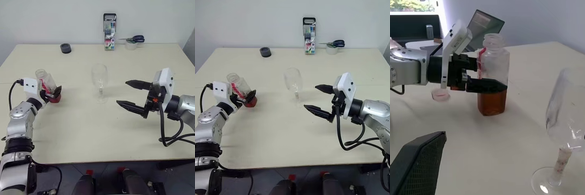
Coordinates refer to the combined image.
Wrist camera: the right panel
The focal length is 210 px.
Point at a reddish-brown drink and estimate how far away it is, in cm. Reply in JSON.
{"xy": [493, 101], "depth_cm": 40.7}
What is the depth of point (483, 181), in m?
0.307
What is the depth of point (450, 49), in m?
0.359
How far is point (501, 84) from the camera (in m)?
0.391
